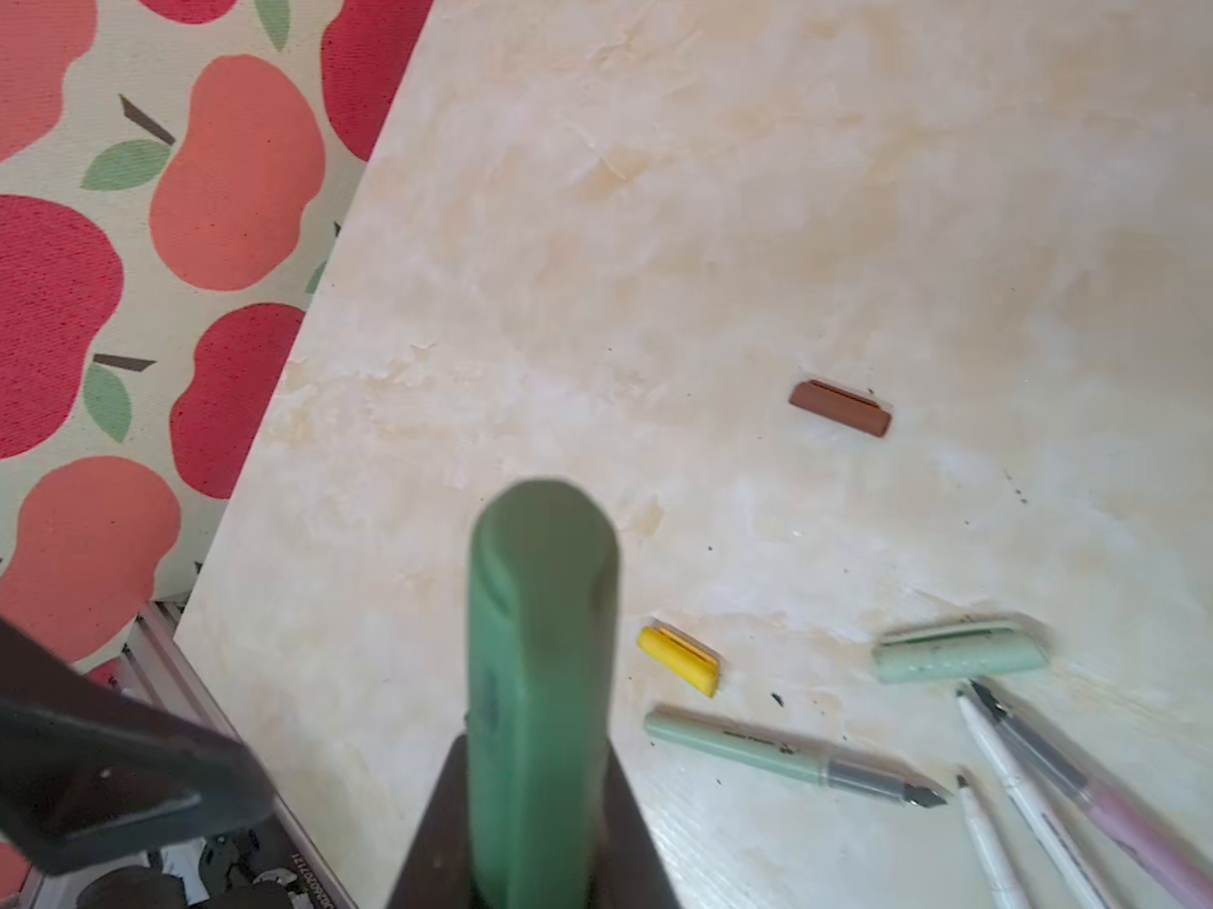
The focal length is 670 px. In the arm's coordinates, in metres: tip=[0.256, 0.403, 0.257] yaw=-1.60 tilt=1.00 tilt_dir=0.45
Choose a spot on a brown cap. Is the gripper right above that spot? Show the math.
Brown cap: pixel (840, 408)
Going straight down, the gripper lands at: (859, 696)
Gap right in the image ≈ 0.014 m (measured in the arm's xy plane; from this camera angle, the point appears left of the landing spot)
Gap up in the image ≈ 0.114 m
Image right, in the arm's axes = (cos(yaw), sin(yaw)) = (cos(-1.60), sin(-1.60)) = (-0.029, -1.000)
Image up, in the arm's axes = (-sin(yaw), cos(yaw)) = (1.000, -0.029)
Move = gap right × image right + gap up × image up = 0.014 × (-0.029, -1.000) + 0.114 × (1.000, -0.029) = (0.114, -0.017) m
Goal = tip + move = (0.256, 0.403) + (0.114, -0.017) = (0.370, 0.386) m
Length of the move = √(0.114² + (-0.017)²) = 0.115 m
Lined up (within 0.02 m)? 0.115 ≥ 0.02, so no
